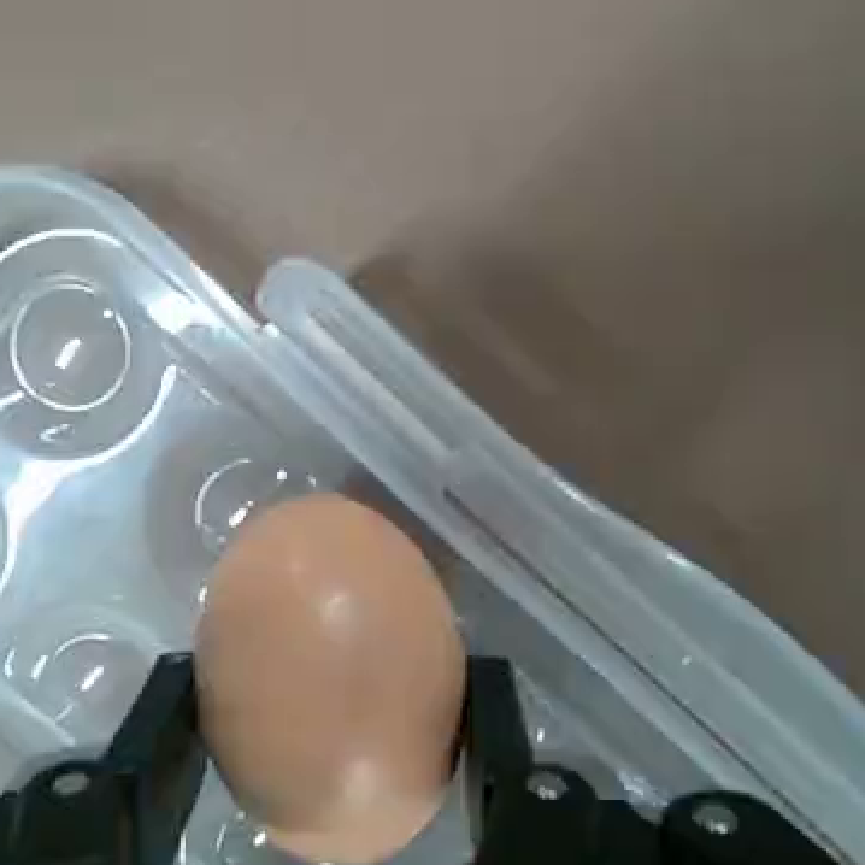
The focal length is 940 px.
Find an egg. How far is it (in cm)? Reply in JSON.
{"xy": [326, 637], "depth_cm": 13.0}
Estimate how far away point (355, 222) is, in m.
0.171
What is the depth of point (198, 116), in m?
0.172
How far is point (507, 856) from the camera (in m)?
0.089
